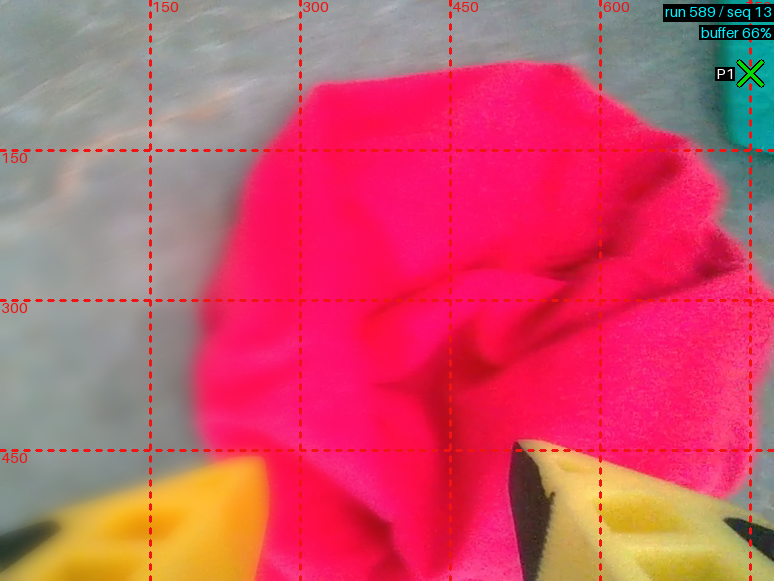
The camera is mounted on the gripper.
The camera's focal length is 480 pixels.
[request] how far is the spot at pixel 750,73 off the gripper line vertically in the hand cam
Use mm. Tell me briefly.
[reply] It's 65 mm up.
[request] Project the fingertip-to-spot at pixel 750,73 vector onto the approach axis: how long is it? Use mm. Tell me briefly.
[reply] 337 mm more.
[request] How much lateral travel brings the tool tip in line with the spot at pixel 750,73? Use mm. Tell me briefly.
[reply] Looks like 279 mm to the right.
